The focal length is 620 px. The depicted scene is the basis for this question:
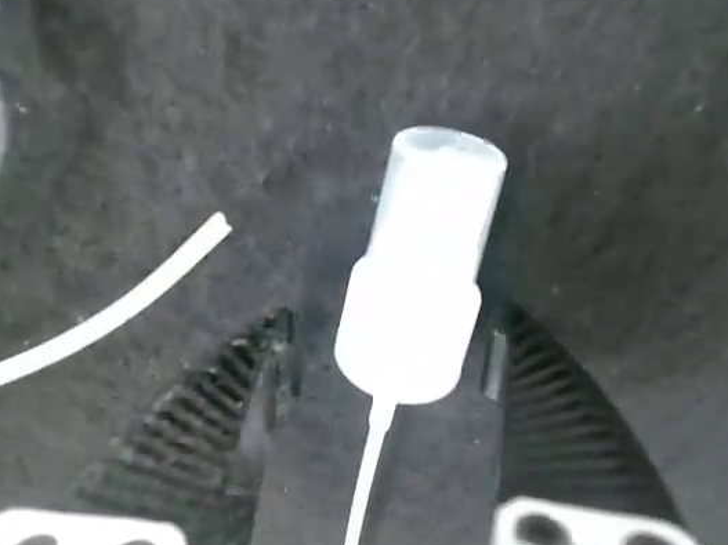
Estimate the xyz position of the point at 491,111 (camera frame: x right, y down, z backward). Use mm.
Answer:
(21, -26, -100)

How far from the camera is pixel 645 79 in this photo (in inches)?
3.77

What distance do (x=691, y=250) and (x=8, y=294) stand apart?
0.131 meters

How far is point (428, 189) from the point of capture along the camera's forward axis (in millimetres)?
94

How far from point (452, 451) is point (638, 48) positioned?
0.289 feet

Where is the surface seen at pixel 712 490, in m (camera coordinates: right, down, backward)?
(0.079, 0.050, -0.144)

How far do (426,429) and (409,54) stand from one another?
79mm

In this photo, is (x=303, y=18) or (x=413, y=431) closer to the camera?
(x=303, y=18)

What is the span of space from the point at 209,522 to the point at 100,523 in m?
0.014

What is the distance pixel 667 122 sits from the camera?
99mm

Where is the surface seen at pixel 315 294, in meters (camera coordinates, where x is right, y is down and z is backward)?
(-0.009, 0.004, -0.120)

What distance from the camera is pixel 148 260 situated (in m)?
0.119

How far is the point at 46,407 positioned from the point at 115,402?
0.017 m

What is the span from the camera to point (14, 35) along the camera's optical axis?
9.8 centimetres

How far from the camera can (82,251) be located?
0.392 feet

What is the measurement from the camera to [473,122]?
0.101m

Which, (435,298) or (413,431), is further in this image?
(413,431)

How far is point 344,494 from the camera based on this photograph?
0.150m

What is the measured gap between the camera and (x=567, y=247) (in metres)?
0.112

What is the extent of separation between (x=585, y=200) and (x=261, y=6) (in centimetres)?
6.2
